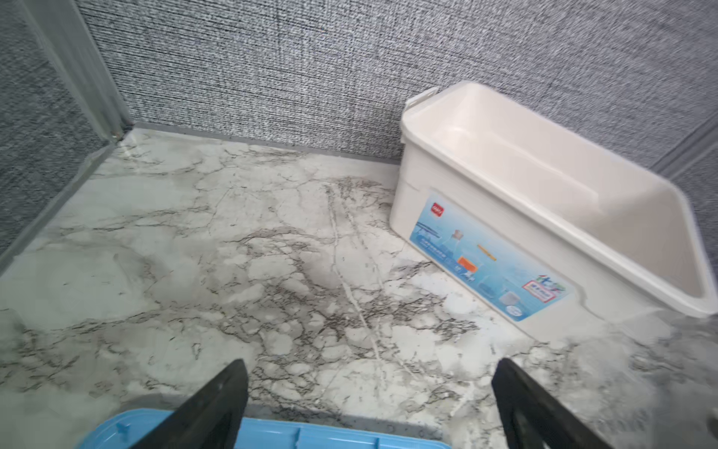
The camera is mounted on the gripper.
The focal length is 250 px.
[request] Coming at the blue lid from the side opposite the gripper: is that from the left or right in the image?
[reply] left
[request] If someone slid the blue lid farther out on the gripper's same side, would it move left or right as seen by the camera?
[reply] left
